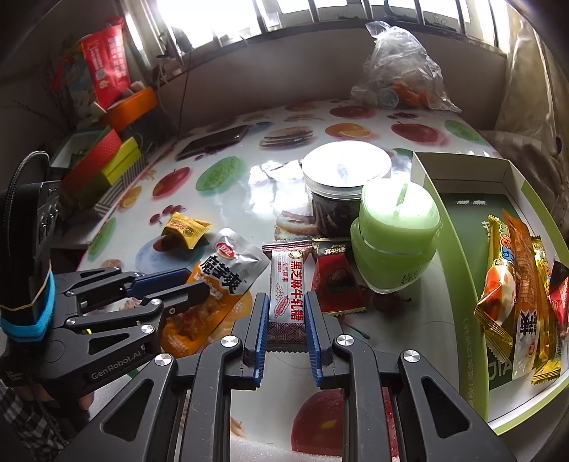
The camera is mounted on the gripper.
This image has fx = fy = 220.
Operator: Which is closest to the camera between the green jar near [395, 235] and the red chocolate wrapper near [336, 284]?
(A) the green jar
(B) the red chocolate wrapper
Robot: A
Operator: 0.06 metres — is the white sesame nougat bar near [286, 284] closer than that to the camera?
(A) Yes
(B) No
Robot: B
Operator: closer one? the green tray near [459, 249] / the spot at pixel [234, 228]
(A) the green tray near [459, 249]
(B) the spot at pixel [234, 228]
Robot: A
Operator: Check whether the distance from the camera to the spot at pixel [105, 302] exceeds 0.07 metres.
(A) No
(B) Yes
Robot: B
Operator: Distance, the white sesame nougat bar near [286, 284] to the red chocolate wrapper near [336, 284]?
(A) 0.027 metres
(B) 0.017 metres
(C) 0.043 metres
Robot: C
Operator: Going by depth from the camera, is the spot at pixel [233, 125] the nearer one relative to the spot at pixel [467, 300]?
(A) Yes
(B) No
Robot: B
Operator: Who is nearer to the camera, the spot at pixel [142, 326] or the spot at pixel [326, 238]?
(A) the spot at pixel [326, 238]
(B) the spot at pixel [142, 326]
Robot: B
